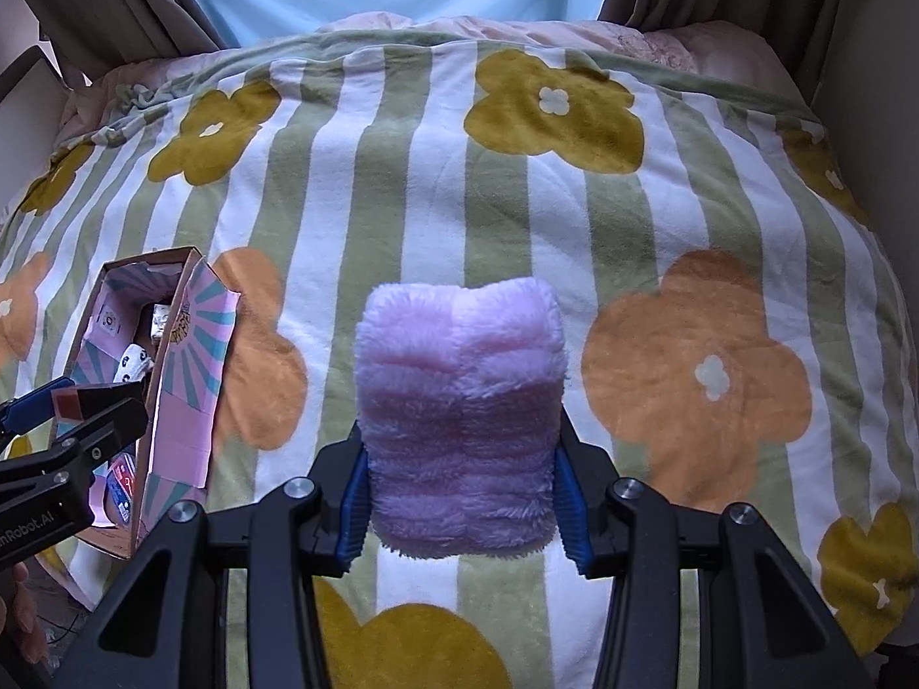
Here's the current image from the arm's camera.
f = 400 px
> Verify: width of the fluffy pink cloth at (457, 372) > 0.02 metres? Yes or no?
Yes.
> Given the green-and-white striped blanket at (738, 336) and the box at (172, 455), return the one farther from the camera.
The green-and-white striped blanket.
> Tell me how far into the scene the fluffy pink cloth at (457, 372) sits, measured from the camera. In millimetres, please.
86 millimetres.
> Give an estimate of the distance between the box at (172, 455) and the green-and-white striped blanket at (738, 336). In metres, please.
0.580 metres.
